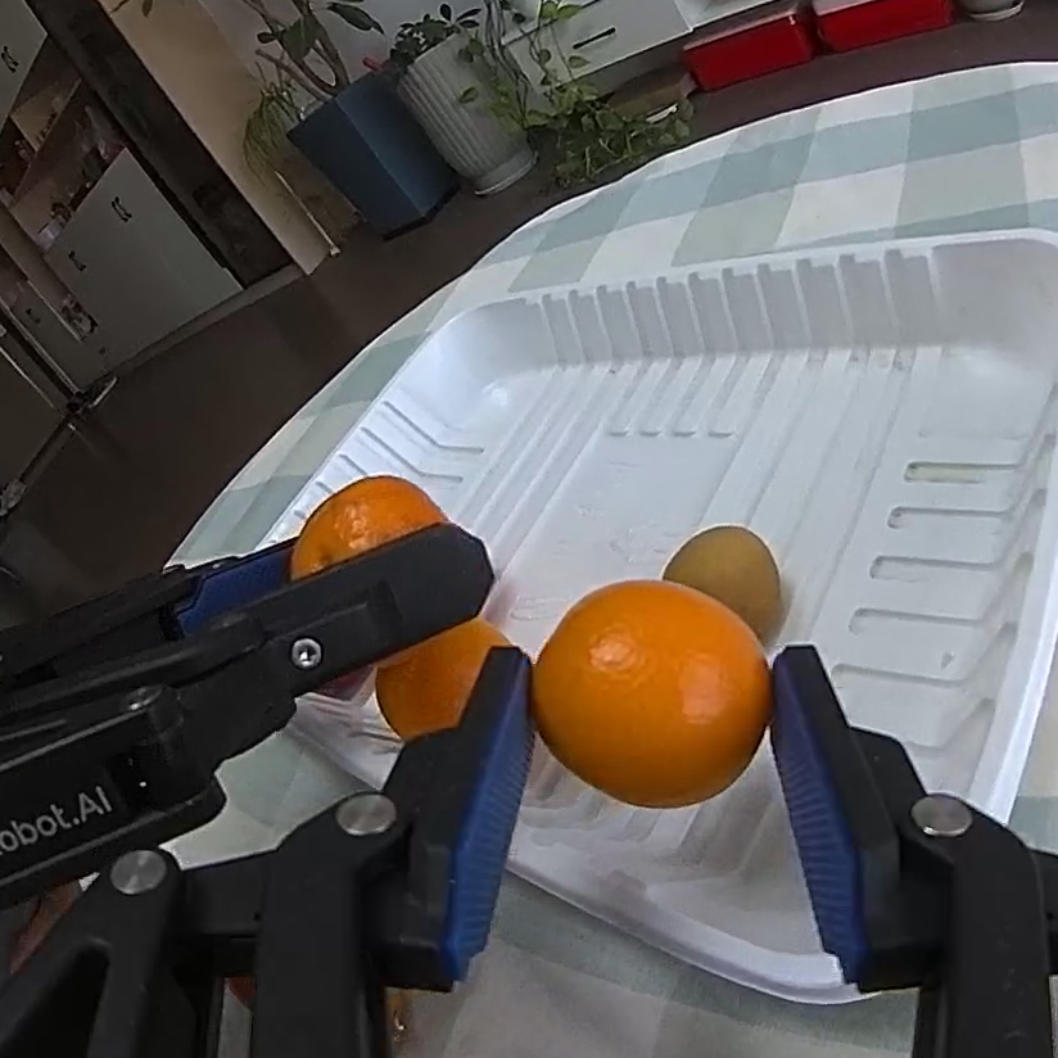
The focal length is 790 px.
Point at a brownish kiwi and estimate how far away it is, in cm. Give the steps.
Location: (727, 574)
Opposite edges: (687, 541), (785, 606)
Size in the image = √((785 − 687)² + (606 − 541)²) = 118 px
Physical size ≈ 2.8 cm
Depth = focal length × physical size / size in the image = 790 × 2.8 / 118 = 18.7 cm
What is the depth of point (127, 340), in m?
3.836
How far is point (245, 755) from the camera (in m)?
0.255
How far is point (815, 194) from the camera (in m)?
0.334
